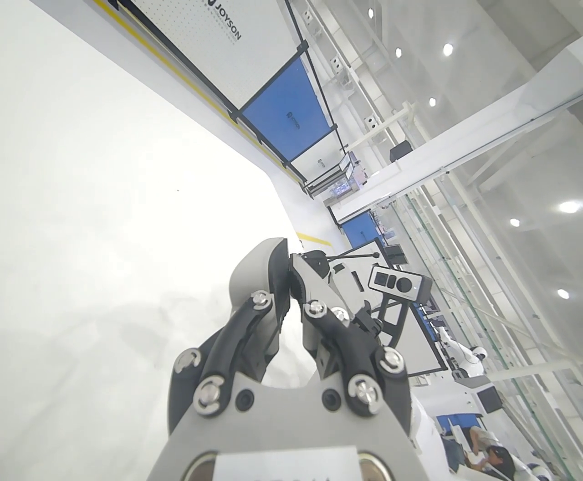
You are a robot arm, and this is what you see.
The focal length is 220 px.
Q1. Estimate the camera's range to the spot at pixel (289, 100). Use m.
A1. 2.20

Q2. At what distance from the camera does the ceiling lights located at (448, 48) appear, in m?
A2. 2.45

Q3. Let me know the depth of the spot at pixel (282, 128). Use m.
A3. 2.50

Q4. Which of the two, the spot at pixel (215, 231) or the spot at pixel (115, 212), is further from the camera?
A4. spot at pixel (215, 231)

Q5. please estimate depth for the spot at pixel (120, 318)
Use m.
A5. 0.18

